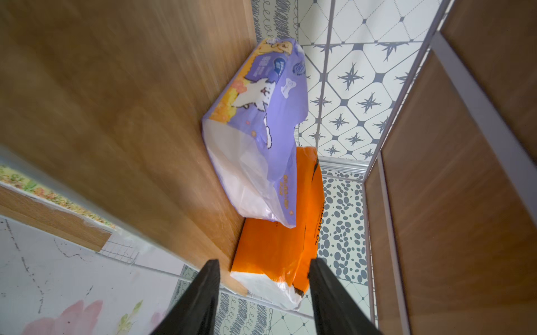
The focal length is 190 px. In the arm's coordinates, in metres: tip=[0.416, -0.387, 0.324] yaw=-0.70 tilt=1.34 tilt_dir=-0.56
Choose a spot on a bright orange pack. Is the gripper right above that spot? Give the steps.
Bright orange pack: at (277, 250)
Spot straight below the gripper: (175, 251)
Error right in the image ≈ 0.065 m
Error up in the image ≈ -0.047 m
Image right, in the arm's axes = (cos(yaw), sin(yaw)) = (cos(-0.70), sin(-0.70)) = (0.765, -0.644)
Image up, in the arm's axes = (-sin(yaw), cos(yaw)) = (0.644, 0.765)
Move = error right × image right + error up × image up = 0.065 × (0.765, -0.644) + (-0.047) × (0.644, 0.765) = (0.019, -0.078) m
Target = tip + move = (0.416, -0.387) + (0.019, -0.078) = (0.435, -0.465) m
Length of the move = √(0.019² + (-0.078)²) = 0.080 m
Lined up (within 0.02 m)? 0.080 ≥ 0.02, so no
